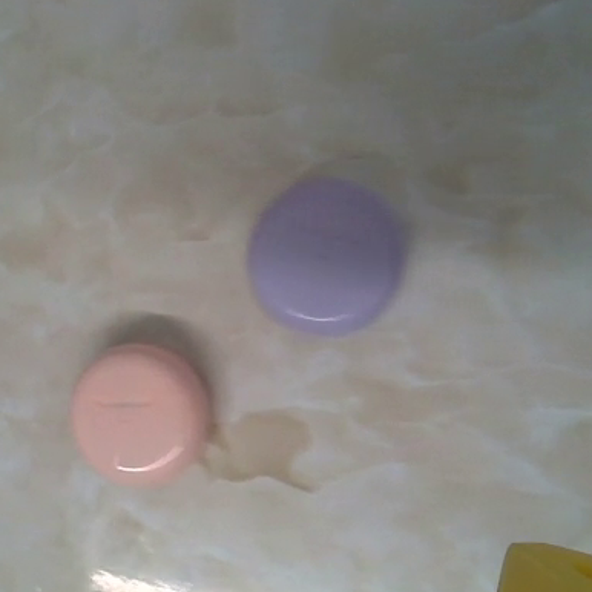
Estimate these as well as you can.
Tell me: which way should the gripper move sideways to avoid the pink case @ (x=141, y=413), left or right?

right

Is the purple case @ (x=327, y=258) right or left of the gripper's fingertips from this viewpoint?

right

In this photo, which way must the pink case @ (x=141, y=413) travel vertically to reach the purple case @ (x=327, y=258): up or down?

up

